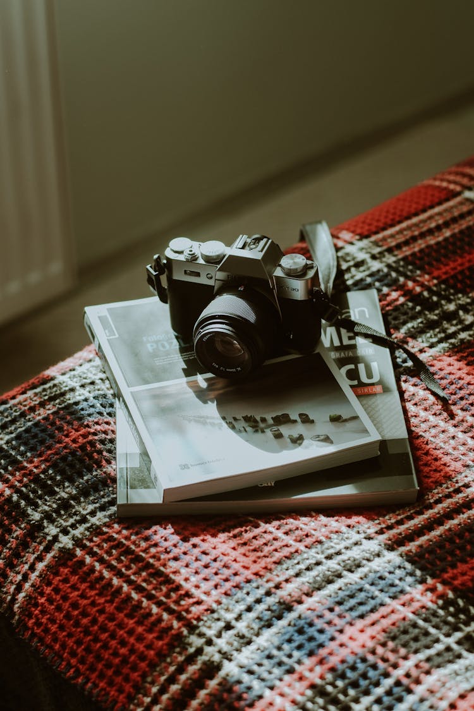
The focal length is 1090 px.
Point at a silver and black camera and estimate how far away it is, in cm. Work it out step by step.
Position in the image: (239, 301)
Opposite edges: (148, 276), (320, 323)
Size in the image = √((320 - 148)² + (323 - 276)²) = 178 px
Actual size ≈ 13.1 cm
Depth = focal length · actual size / size in the image = 1090 · 13.1 / 178 = 80.2 cm
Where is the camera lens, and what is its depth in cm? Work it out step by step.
Position in the image: (236, 332)
Opposite edges: (208, 370), (263, 294)
Size in the image = √((263 - 208)² + (370 - 294)²) = 94 px
Actual size ≈ 6.7 cm
Depth = focal length · actual size / size in the image = 1090 · 6.7 / 94 = 77.7 cm
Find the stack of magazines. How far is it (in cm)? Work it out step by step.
Position in the image: (252, 420)
Opposite edges: (119, 403), (406, 437)
Size in the image = √((406 - 119)² + (437 - 403)²) = 289 px
Actual size ≈ 20.2 cm
Depth = focal length · actual size / size in the image = 1090 · 20.2 / 289 = 76.2 cm
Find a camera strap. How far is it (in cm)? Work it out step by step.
Position in the image: (333, 313)
Opposite edges: (301, 232), (443, 401)
Size in the image = √((443 - 301)² + (401 - 232)²) = 221 px
Actual size ≈ 17.1 cm
Depth = focal length · actual size / size in the image = 1090 · 17.1 / 221 = 84.3 cm
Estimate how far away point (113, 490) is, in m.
0.744
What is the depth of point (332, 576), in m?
0.695
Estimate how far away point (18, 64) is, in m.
1.057
